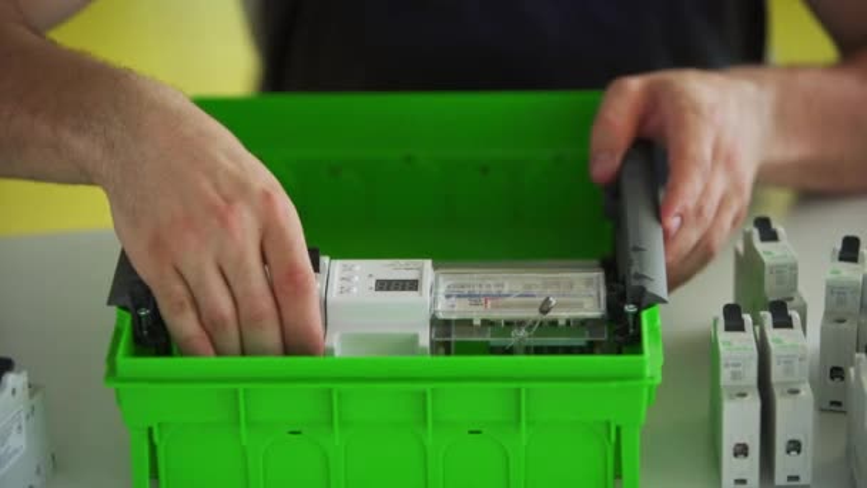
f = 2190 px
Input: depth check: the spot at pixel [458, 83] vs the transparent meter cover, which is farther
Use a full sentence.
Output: Of the spot at pixel [458, 83] and the transparent meter cover, the more remote from the camera is the spot at pixel [458, 83].
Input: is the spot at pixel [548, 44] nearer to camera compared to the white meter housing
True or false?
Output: false
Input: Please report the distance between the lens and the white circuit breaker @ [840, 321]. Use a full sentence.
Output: The white circuit breaker @ [840, 321] lies at roughly 1.29 m from the camera.
